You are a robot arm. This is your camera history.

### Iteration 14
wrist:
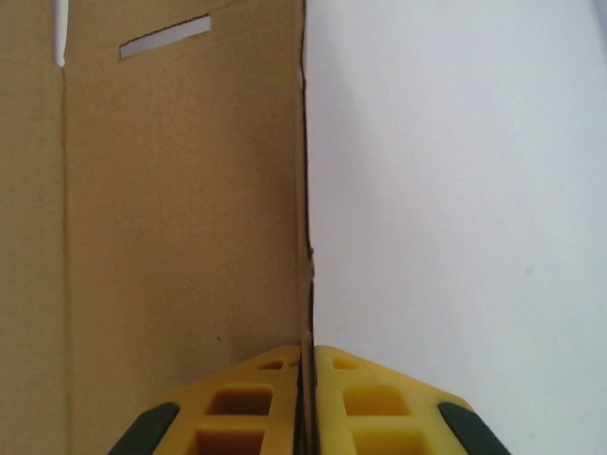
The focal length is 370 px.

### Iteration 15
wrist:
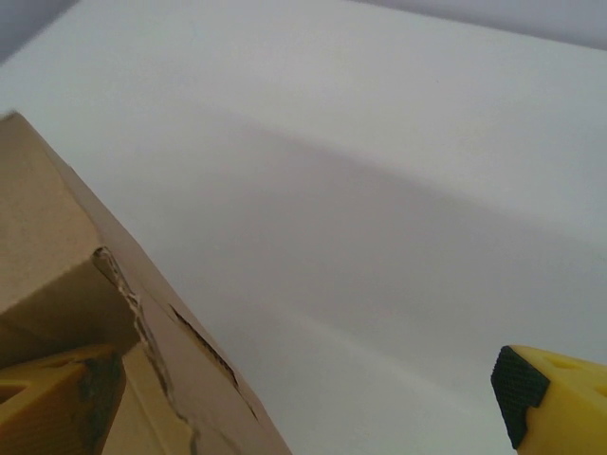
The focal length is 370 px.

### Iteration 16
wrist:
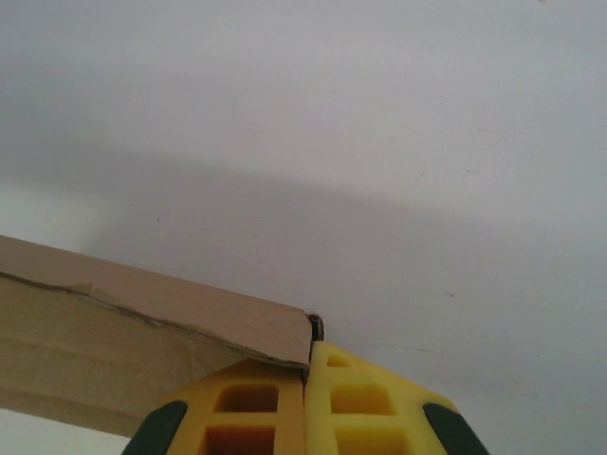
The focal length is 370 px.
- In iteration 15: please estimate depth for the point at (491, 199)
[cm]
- 33.2 centimetres or so.
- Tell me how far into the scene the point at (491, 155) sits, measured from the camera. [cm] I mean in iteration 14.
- The depth is 26.4 centimetres.
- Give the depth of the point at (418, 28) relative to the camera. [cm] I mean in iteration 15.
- The point at (418, 28) sits about 45.2 centimetres away.
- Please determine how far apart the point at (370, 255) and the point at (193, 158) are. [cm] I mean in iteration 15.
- Around 22.2 centimetres.
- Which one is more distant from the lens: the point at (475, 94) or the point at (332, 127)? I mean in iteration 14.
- the point at (475, 94)
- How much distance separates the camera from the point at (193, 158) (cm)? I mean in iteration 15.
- I'd say 40.7 centimetres.
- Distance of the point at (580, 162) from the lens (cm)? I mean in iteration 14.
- Roughly 32.6 centimetres.
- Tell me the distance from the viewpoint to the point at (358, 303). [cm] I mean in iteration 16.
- Roughly 20.6 centimetres.
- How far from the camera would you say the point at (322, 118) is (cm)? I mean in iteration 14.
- I'd estimate 19.4 centimetres.
